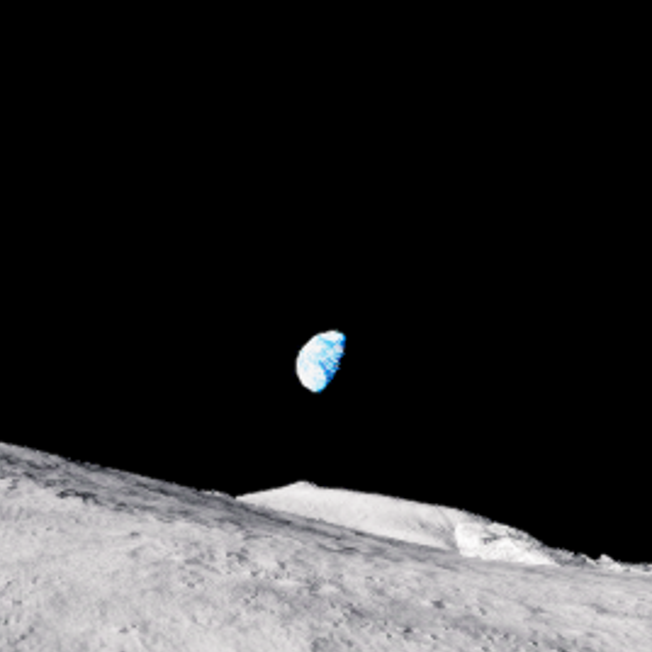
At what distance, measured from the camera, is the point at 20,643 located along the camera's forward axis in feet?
50.7

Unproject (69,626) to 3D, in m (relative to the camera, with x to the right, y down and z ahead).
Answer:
(-5.92, 6.87, 16.95)

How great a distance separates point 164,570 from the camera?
2398 cm

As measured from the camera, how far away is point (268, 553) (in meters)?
30.7

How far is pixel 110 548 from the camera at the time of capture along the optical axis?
87.4 ft

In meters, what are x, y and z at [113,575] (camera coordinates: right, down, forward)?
(-6.47, 7.48, 22.38)

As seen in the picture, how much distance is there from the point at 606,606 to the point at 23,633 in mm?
16927

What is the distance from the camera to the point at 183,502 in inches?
2746

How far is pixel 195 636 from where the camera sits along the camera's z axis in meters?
17.5

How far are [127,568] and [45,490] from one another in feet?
78.7

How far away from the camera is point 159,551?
2762 centimetres

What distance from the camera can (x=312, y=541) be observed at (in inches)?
1580

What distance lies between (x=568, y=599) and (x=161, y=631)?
44.7 feet

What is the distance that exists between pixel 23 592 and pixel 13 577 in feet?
4.93

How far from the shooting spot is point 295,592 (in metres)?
23.1

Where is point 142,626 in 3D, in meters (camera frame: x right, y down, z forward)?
(-4.42, 7.07, 17.71)
